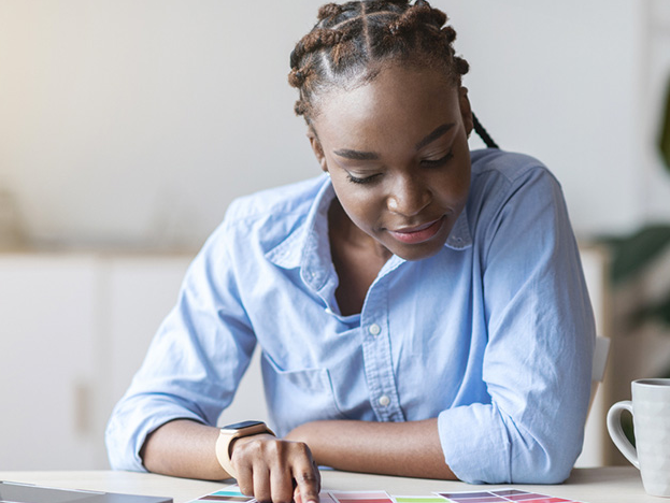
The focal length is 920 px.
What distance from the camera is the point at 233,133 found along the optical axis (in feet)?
10.0

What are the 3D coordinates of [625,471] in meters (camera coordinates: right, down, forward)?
(0.37, 0.28, 1.17)

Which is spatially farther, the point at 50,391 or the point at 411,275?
the point at 50,391

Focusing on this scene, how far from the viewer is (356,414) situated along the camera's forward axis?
1.36 m

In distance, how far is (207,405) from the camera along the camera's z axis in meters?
1.37

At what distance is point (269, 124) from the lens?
10.0 feet

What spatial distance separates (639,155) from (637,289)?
1.47 ft

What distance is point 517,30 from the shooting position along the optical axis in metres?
3.00

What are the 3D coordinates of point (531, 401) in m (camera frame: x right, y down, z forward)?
(0.24, 0.19, 1.14)

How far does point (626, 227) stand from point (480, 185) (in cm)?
190

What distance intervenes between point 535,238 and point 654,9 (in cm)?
217

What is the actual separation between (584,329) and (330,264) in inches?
14.8

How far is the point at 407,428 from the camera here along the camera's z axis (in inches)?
46.0

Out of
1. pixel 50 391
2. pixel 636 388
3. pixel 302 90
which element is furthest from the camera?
pixel 50 391

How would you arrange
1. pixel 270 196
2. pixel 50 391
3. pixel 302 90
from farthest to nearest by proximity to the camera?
1. pixel 50 391
2. pixel 270 196
3. pixel 302 90

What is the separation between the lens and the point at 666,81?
3.09 meters

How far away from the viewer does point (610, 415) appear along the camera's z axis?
1.08 meters

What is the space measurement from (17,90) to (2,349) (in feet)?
2.97

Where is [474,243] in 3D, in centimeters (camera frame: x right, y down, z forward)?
(20, -1, 129)

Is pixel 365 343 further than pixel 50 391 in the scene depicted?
No

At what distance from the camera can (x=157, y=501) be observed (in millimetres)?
895

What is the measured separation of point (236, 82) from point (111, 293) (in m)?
0.85

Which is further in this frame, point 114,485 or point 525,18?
point 525,18
